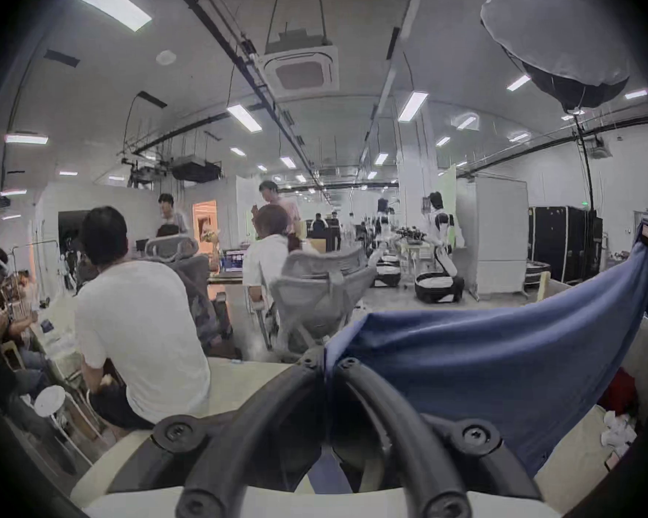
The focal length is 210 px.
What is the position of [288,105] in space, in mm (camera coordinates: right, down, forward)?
(-1073, -4616, 5132)

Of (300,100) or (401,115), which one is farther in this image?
(300,100)

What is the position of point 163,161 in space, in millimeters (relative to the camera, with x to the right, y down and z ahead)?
(-5212, -3191, 5007)

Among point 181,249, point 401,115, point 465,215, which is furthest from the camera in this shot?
point 401,115

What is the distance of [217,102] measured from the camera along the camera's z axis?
386.5cm

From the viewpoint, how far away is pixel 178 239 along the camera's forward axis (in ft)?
3.547

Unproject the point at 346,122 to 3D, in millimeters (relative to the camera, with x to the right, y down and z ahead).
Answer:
(746, -4648, 6150)

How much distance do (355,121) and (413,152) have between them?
2.398 metres

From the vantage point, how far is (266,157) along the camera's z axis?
7.057 metres

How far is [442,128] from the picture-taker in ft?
17.274

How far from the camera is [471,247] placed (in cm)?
269.0

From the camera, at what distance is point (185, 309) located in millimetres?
666

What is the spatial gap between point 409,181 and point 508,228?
3.440 meters

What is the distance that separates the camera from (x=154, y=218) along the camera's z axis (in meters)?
5.334

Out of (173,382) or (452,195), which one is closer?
(173,382)

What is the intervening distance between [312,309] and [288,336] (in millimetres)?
253

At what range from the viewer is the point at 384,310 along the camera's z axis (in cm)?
261.4

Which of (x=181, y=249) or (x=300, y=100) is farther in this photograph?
(x=300, y=100)

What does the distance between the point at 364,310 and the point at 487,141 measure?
8.090m

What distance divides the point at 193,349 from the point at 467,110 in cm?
844.3

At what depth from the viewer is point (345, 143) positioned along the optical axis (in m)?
7.498

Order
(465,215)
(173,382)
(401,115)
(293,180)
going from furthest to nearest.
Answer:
1. (293,180)
2. (401,115)
3. (465,215)
4. (173,382)

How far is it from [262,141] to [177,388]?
759.1 centimetres
